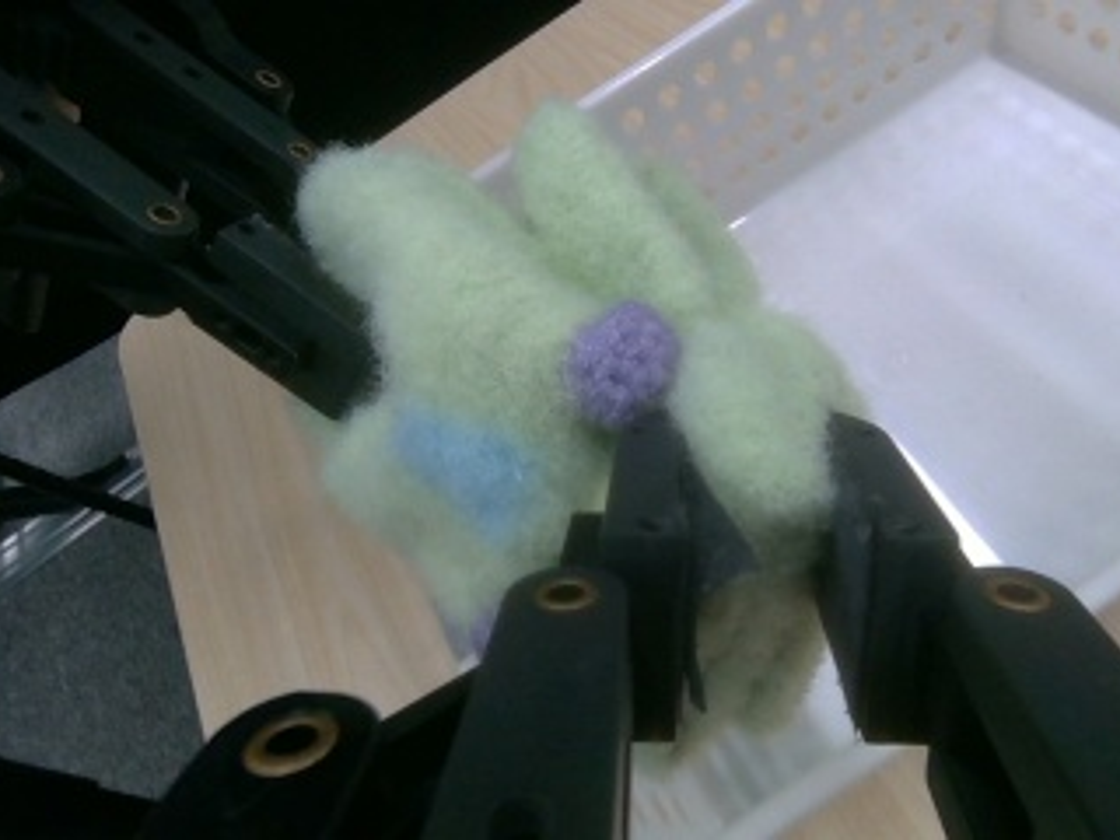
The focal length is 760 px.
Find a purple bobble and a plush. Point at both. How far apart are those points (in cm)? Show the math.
Purple bobble: at (628, 344), depth ≈ 8.8 cm
Plush: at (565, 299), depth ≈ 9.1 cm
Difference in the image plane ≈ 1.0 cm
Depth difference = 9.1 - 8.8 = 0.3 cm
Total distance = √(difference in the image plane² + depth difference²) = √(1.0² + 0.3²) = 1.0 cm
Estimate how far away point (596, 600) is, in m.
0.066
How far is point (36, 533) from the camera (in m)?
1.340
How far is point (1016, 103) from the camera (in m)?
0.304
